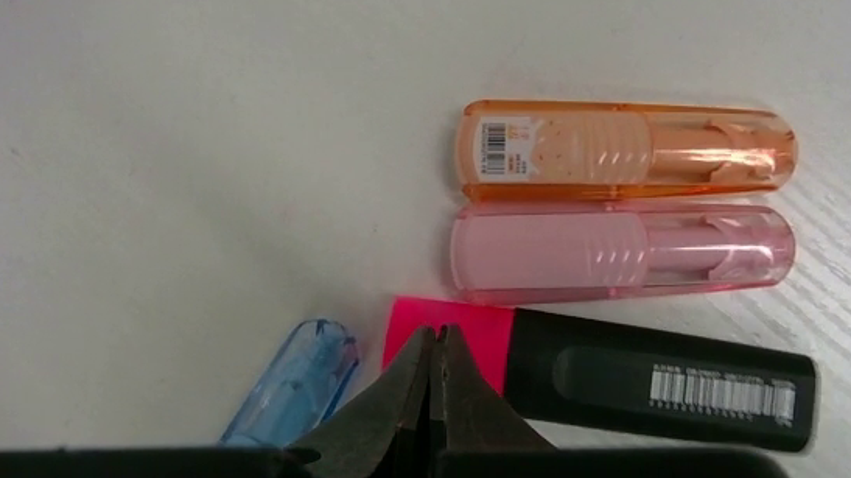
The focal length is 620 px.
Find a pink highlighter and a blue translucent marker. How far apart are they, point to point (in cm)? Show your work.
Pink highlighter: at (517, 253), depth ≈ 15.5 cm
Blue translucent marker: at (299, 390), depth ≈ 16.4 cm
Gap across the image ≈ 6.8 cm
Depth gap = 16.4 − 15.5 = 0.9 cm
Straight-line distance = √(gap across the image² + depth gap²) = √(6.8² + 0.9²) = 6.9 cm
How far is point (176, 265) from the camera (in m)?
0.180
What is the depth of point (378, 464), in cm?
6.7
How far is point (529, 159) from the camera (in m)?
0.156
